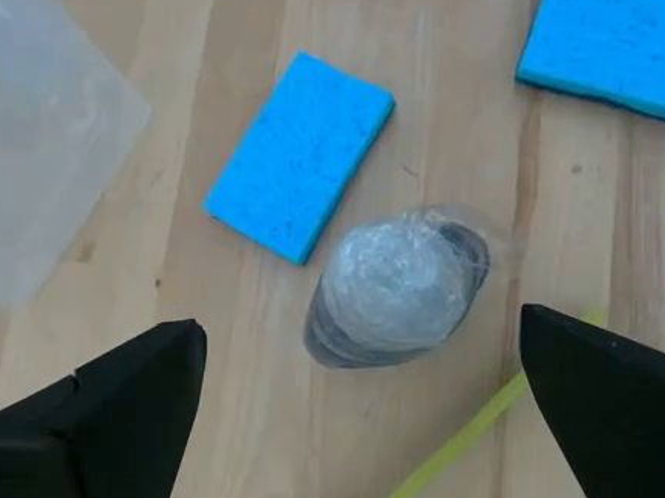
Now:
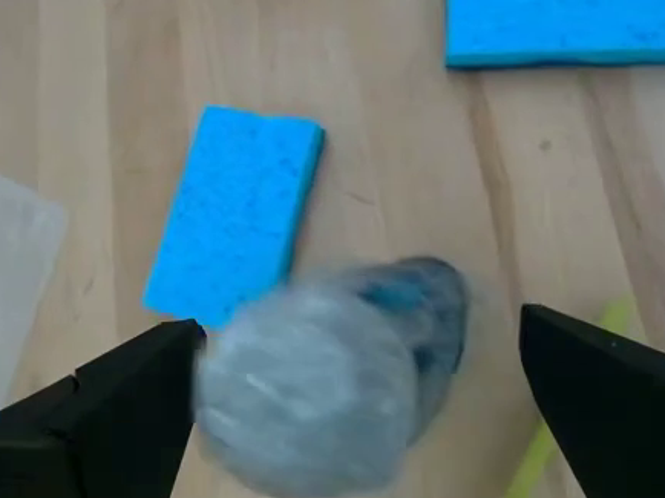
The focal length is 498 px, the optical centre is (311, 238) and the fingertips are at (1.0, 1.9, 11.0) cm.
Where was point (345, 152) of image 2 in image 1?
[407, 126]
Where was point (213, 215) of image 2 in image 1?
[283, 146]
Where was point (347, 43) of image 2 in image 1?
[435, 31]
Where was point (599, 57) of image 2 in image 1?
[645, 107]
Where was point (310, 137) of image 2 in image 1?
[383, 104]
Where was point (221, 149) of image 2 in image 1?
[303, 92]
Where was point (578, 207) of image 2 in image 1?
[587, 228]
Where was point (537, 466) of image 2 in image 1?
[486, 422]
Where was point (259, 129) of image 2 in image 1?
[341, 85]
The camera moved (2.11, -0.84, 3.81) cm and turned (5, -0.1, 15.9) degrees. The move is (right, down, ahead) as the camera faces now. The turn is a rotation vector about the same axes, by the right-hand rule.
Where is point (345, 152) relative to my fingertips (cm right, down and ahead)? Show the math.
Same point in image 1: (407, 126)
Lens distortion: small
Without the rotation = (407, 126) rotated by (-5, 0.1, -15.9) degrees = (378, 149)
Disparity in x = 378 - 345 = 33 px
Pixels from centre = 378 - 311 = 67 px
Depth = (focal length × move right - pixels from centre × move ahead) / disparity = (498 × 2.11 - 67 × 3.81) / 33 = (1050.78 - 255.27) / 33 = 795.51 / 33 = 24.1 cm
Right of the camera = (x - centre x) × depth / focal length = (345 - 311) × 24.1 / 498 = 1.6 cm
Down from the camera = (y - centre y) × depth / focal length = (152 - 238) × 24.1 / 498 = -4.2 cm
Offset = (right, down, depth) - fingertips = (1.6, -4.2, 24.1) - (1.0, 1.9, 11.0) = (0.6, -6.1, 13.1) cm
Would the fingertips close on that exact spot? no
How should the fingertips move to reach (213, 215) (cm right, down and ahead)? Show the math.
Same point in image 1: (283, 146)
Lens distortion: small
Without the rotation = (283, 146) rotated by (-5, 0.1, -15.9) degrees = (266, 201)
Disparity in x = 266 - 213 = 53 px
Pixels from centre = 266 - 311 = -45 px
Depth = (focal length × move right - pixels from centre × move ahead) / disparity = (498 × 2.11 - (-45) × 3.81) / 53 = (1050.78 - (-171.45)) / 53 = 1222.23 / 53 = 23.1 cm
Right of the camera = (x - centre x) × depth / focal length = (213 - 311) × 23.1 / 498 = -4.5 cm
Down from the camera = (y - centre y) × depth / focal length = (215 - 238) × 23.1 / 498 = -1.1 cm
Offset = (right, down, depth) - fingertips = (-4.5, -1.1, 23.1) - (1.0, 1.9, 11.0) = (-5.5, -3.0, 12.1) cm
Would the fingertips close on that exact spot? no
